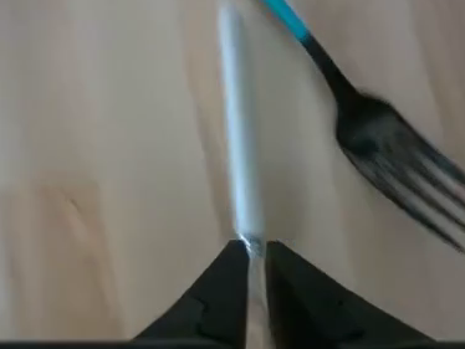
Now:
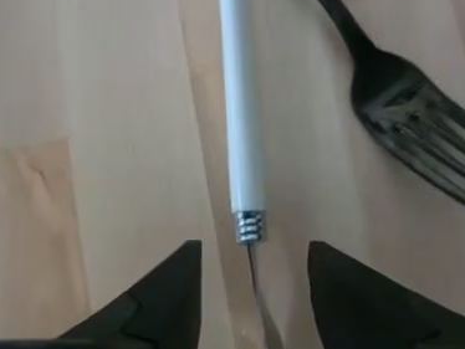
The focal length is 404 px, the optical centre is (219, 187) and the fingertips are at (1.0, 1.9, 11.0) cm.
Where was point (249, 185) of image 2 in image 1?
[252, 215]
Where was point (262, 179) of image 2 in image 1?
[263, 210]
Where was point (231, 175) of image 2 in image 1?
[235, 203]
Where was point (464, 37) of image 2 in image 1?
[431, 78]
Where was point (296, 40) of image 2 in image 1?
[287, 78]
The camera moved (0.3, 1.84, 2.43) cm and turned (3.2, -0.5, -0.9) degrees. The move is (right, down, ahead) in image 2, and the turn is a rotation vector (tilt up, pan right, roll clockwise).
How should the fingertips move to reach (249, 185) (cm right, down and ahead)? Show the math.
In image 1: (252, 215)
Lens distortion: small
With the camera's turn undone = (252, 215) rotated by (-3.2, 0.5, 0.9) degrees = (255, 238)
Parallax in y = 238 - 185 = 53 px
Pixels from centre = 238 - 187 = 51 px
Depth = (focal length * move down - pixels from centre * move ahead) / parallax = (404 * 1.84 - 51 * 2.43) / 53 = (743.36 - 123.93) / 53 = 619.43 / 53 = 11.7 cm
Right of the camera = (x - centre x) * depth / focal length = (249 - 219) * 11.7 / 404 = 0.9 cm
Down from the camera = (y - centre y) * depth / focal length = (185 - 187) * 11.7 / 404 = -0.1 cm
From the fingertips = (right, down, depth) - fingertips = (0.9, -0.1, 11.7) - (1.0, 1.9, 11.0) = (-0.1, -2.0, 0.7) cm
Would closing now pinch that exact spot? maybe
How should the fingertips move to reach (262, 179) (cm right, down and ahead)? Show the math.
In image 1: (263, 210)
Lens distortion: small
With the camera's turn undone = (263, 210) rotated by (-3.2, 0.5, 0.9) degrees = (266, 233)
Parallax in y = 233 - 179 = 54 px
Pixels from centre = 233 - 187 = 46 px
Depth = (focal length * move down - pixels from centre * move ahead) / parallax = (404 * 1.84 - 46 * 2.43) / 54 = (743.36 - 111.78) / 54 = 631.58 / 54 = 11.7 cm
Right of the camera = (x - centre x) * depth / focal length = (262 - 219) * 11.7 / 404 = 1.2 cm
Down from the camera = (y - centre y) * depth / focal length = (179 - 187) * 11.7 / 404 = -0.2 cm
From the fingertips = (right, down, depth) - fingertips = (1.2, -0.2, 11.7) - (1.0, 1.9, 11.0) = (0.2, -2.1, 0.7) cm
Would closing now pinch that exact spot? maybe
